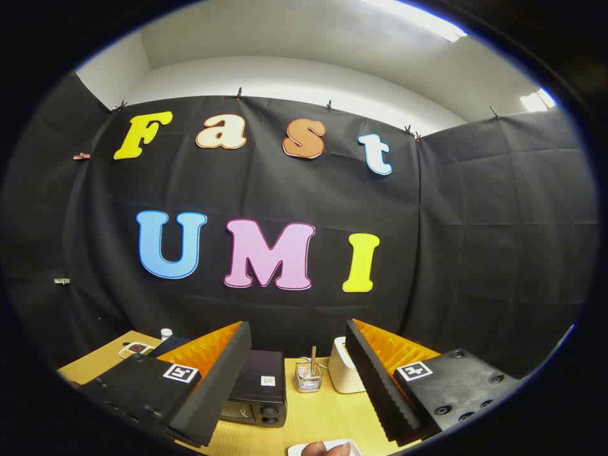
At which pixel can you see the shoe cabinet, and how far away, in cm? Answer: The camera can't see the shoe cabinet from here.
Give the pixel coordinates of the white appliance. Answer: 343,373
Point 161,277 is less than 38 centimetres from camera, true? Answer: Nope.
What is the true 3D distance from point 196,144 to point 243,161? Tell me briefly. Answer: The distance separating point 196,144 and point 243,161 is roughly 27.3 centimetres.
